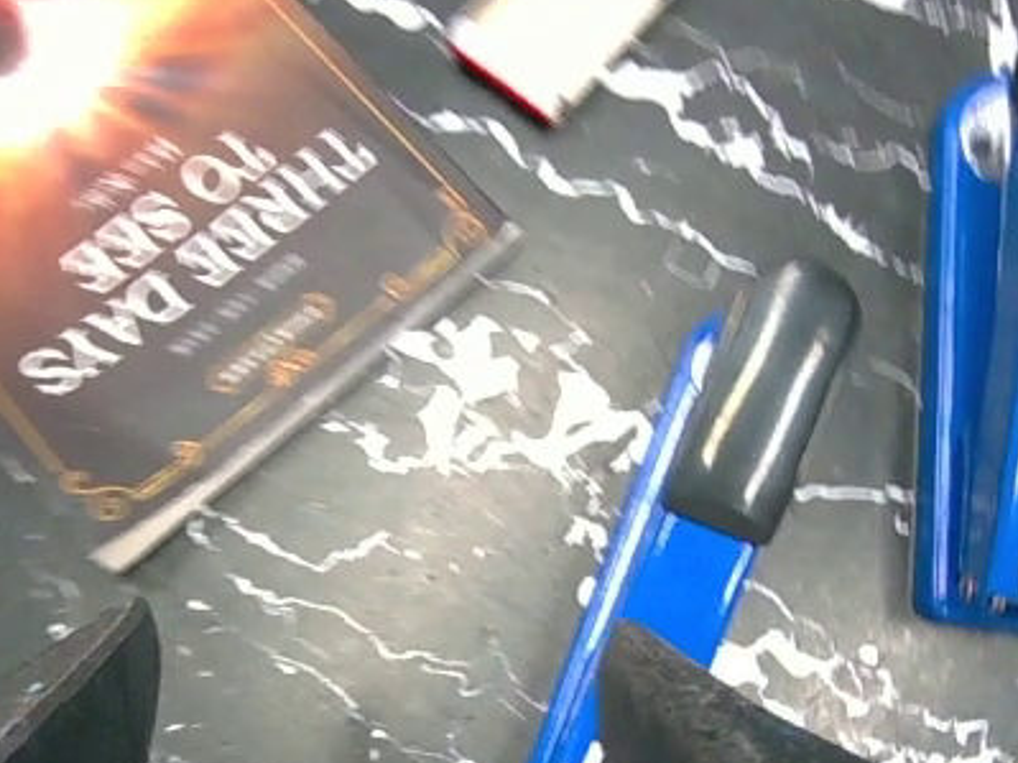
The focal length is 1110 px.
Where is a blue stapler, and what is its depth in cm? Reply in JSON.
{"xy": [761, 355], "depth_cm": 24.3}
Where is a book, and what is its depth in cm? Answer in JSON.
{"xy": [154, 215], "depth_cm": 30.9}
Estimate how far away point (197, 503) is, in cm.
29.5
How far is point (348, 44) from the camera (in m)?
0.33
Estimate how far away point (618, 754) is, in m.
0.14
